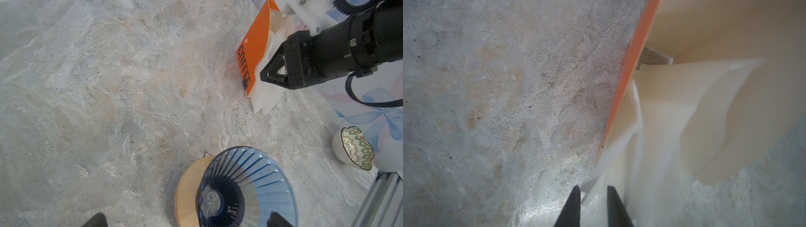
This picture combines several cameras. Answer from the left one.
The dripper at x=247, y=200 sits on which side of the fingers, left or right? right
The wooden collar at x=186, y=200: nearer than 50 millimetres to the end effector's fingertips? no
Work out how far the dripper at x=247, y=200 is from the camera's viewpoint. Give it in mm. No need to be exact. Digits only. 188
